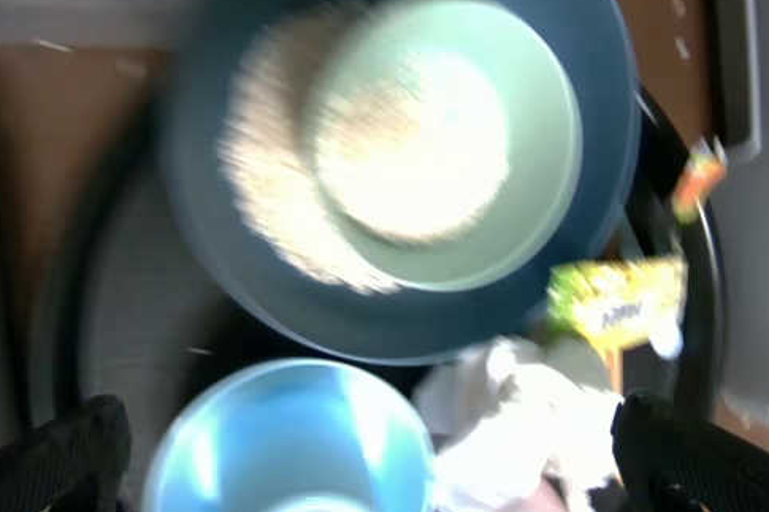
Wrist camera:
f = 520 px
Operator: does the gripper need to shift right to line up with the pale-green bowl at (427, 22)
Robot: yes
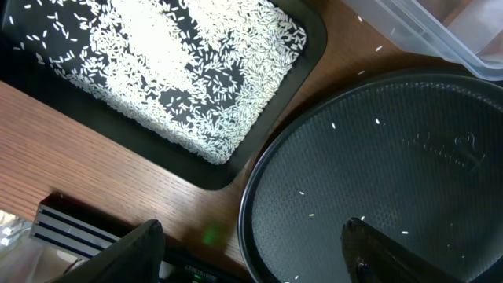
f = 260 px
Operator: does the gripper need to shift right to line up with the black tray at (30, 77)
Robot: no
